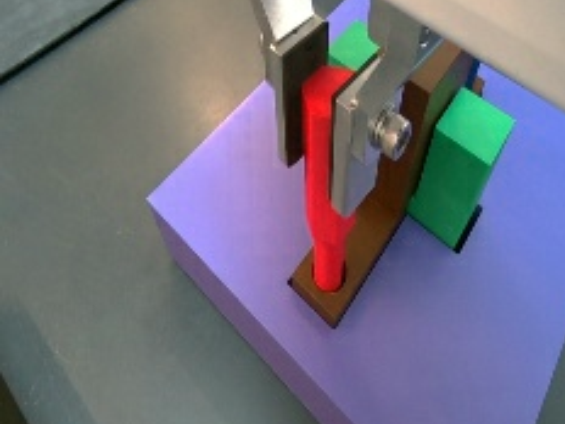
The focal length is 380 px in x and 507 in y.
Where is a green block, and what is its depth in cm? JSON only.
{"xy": [471, 137], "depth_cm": 18.5}
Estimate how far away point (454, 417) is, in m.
0.184
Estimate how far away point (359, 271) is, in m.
0.207
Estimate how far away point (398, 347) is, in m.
0.199
